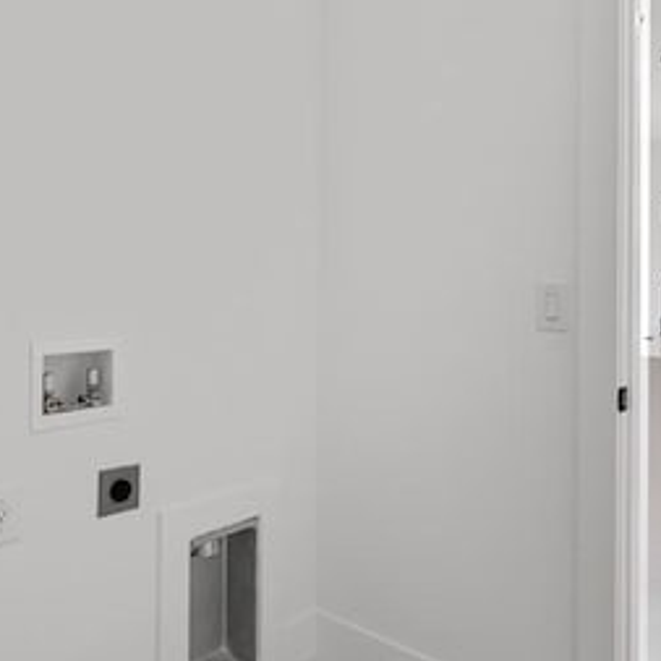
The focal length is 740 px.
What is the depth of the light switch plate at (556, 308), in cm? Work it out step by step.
Edges: (553, 283), (553, 333)
Real size ≈ 11.9 cm
Size in the image = 333 - 283 = 50 px
Distance = focal length × real size / size in the image = 740 × 11.9 / 50 = 176.1 cm
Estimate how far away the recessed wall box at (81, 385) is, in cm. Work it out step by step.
Edges: (30, 390), (119, 390)
Real size ≈ 20.6 cm
Size in the image = 119 - 30 = 89 px
Distance = focal length × real size / size in the image = 740 × 20.6 / 89 = 171.3 cm
